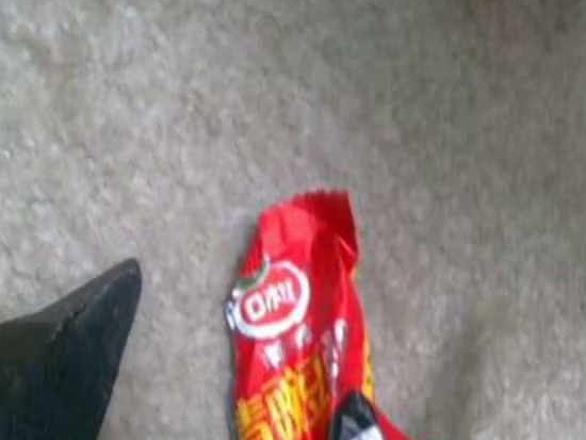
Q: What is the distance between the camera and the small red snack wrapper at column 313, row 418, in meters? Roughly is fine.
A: 0.12
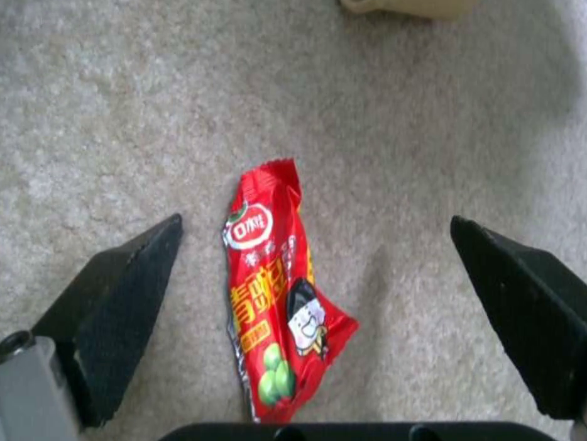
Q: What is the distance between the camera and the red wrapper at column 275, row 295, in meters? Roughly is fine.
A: 0.12
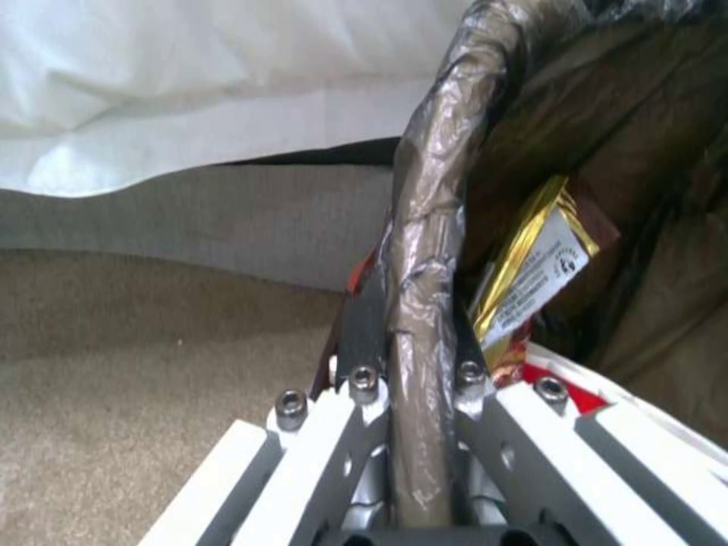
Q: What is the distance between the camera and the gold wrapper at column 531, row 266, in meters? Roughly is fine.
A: 0.20
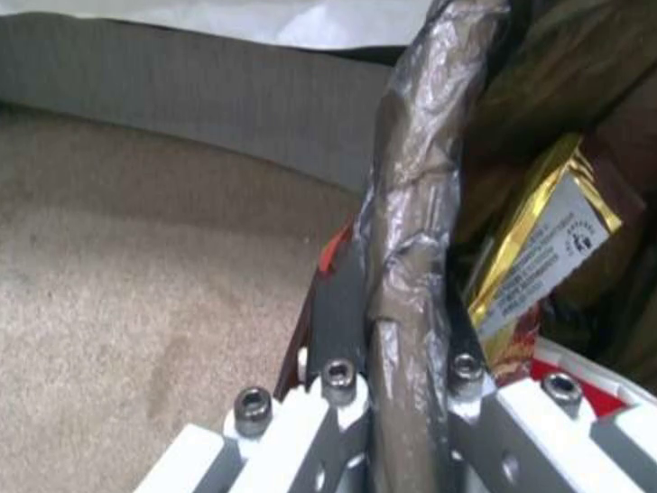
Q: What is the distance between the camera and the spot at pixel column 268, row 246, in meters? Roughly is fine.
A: 0.55
